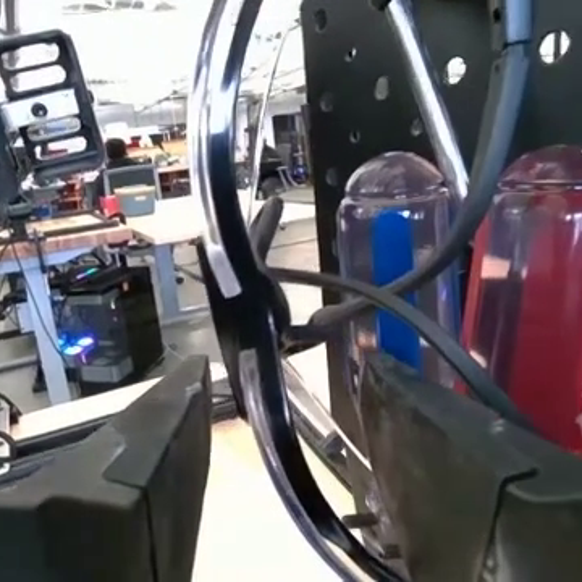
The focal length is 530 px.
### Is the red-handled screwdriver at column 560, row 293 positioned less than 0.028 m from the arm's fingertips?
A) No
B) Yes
A

